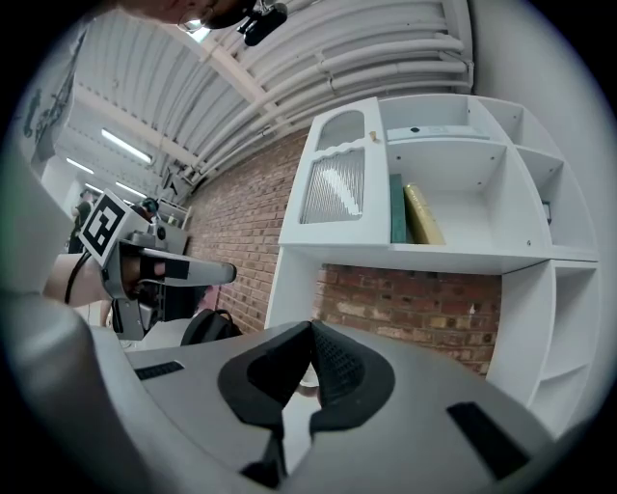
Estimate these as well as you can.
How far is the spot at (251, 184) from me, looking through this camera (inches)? About 53.4 in
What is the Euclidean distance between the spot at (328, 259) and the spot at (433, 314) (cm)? About 46.9 cm
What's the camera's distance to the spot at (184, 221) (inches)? About 92.7 in
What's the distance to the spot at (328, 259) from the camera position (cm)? About 57.2 cm
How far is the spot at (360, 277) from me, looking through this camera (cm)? About 61.1 cm
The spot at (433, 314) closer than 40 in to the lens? Yes
